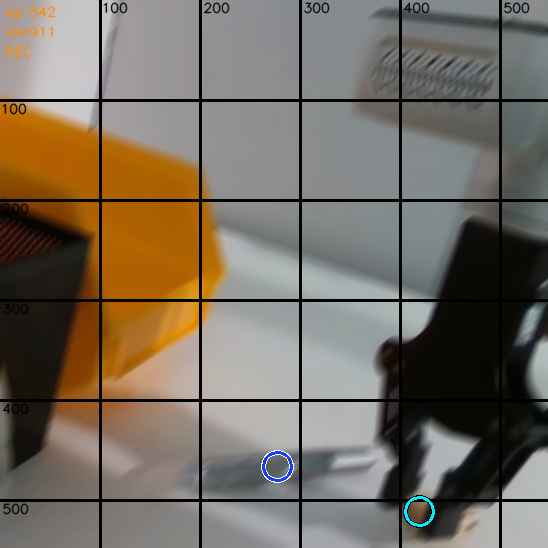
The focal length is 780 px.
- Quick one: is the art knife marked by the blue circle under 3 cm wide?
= yes
